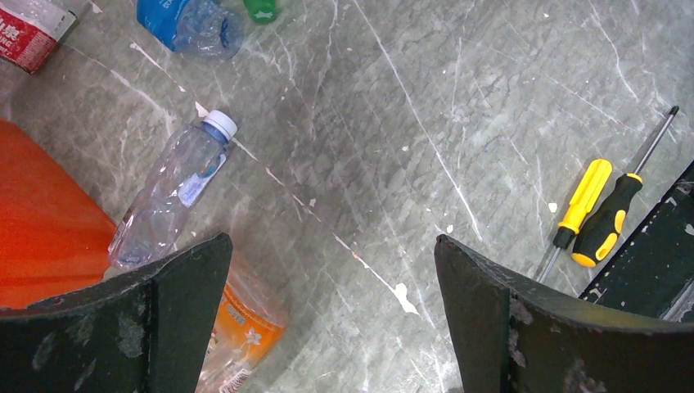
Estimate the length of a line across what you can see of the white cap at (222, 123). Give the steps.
Real size ≈ 3.1 cm
Edges: (209, 114), (235, 133)
Size in pixels = sqrt((235 - 209)^2 + (133 - 114)^2) = 32 px
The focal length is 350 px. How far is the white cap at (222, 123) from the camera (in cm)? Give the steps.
Distance = focal length * real size / size in pixels = 350 * 3.1 / 32 = 33.9 cm
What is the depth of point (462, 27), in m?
0.395
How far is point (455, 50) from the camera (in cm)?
39.0
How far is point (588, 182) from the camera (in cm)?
34.3
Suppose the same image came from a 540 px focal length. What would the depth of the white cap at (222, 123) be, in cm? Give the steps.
Distance = focal length * real size / size in pixels = 540 * 3.1 / 32 = 52.3 cm
